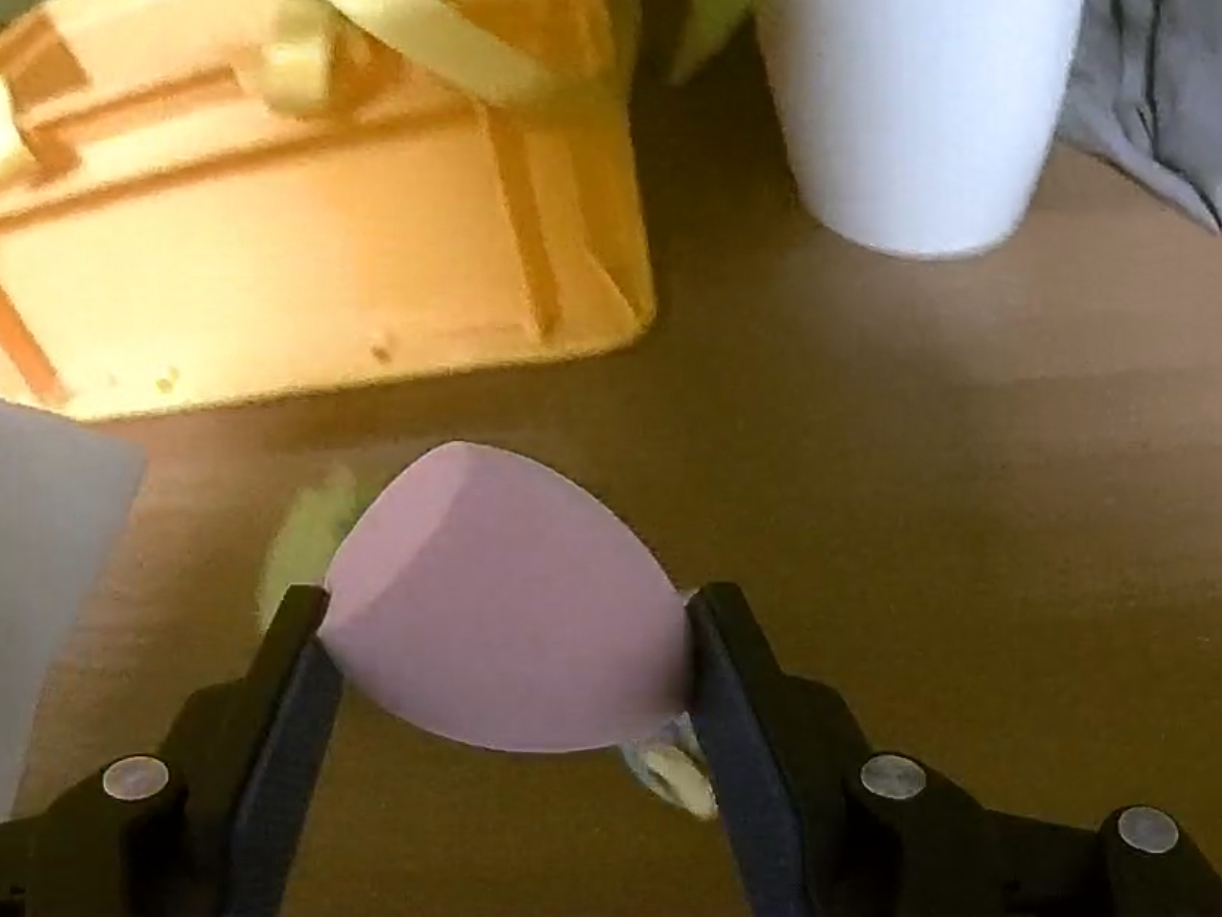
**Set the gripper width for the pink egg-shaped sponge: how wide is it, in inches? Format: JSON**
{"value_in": 1.8}

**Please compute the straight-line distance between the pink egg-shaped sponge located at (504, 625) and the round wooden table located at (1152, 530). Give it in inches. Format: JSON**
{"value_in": 9.1}

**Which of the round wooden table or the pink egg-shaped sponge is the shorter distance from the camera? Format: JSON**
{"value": "pink egg-shaped sponge"}

